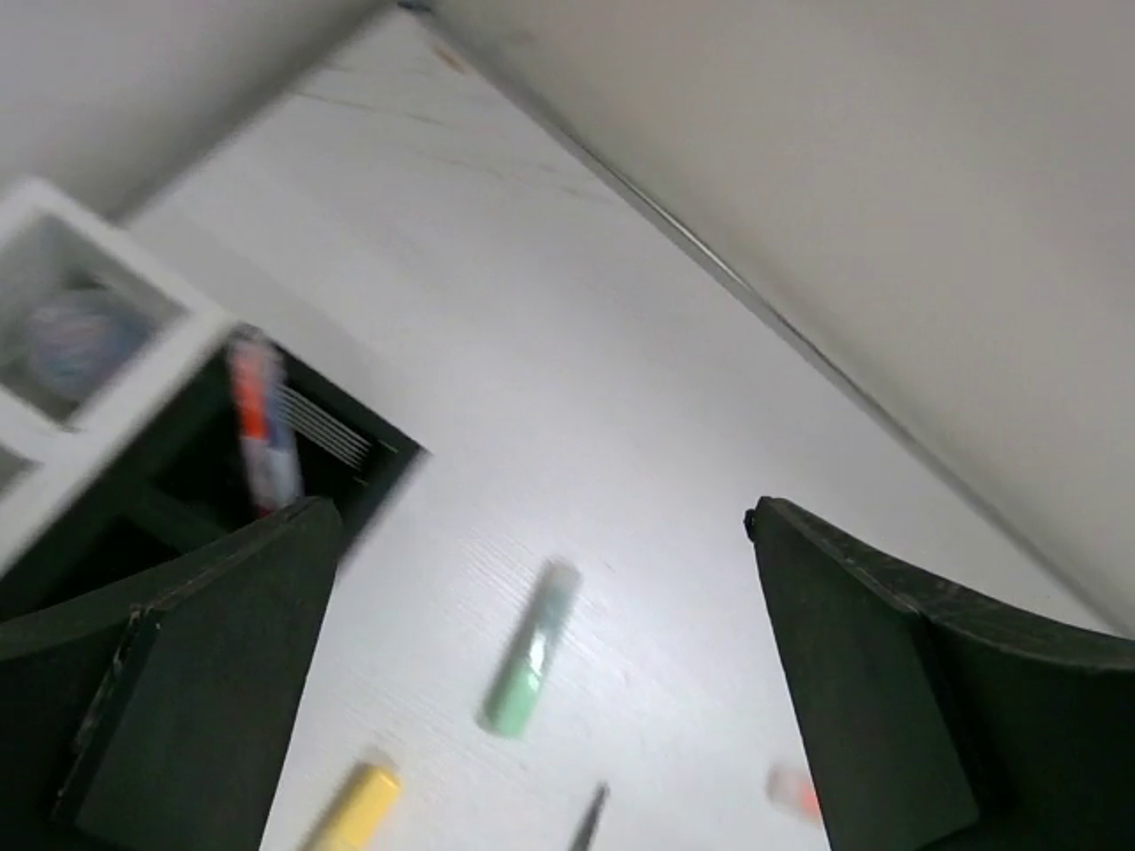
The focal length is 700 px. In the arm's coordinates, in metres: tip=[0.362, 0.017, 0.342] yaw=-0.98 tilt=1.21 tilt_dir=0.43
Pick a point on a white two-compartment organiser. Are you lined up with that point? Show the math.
White two-compartment organiser: at (57, 247)
Going straight down, the gripper lands at: (363, 597)
Gap right in the picture ≈ -0.166 m
Gap up in the picture ≈ 0.153 m
Picture right, in the arm's axes = (cos(yaw), sin(yaw)) = (cos(-0.98), sin(-0.98)) = (0.557, -0.830)
Picture up, in the arm's axes = (-sin(yaw), cos(yaw)) = (0.830, 0.557)
Move = gap right × picture right + gap up × picture up = -0.166 × (0.557, -0.830) + 0.153 × (0.830, 0.557) = (0.035, 0.223) m
Target = tip + move = (0.362, 0.017) + (0.035, 0.223) = (0.397, 0.240) m
Length of the move = √(0.035² + 0.223²) = 0.226 m
Lined up (within 0.02 m)? 0.226 ≥ 0.02, so no
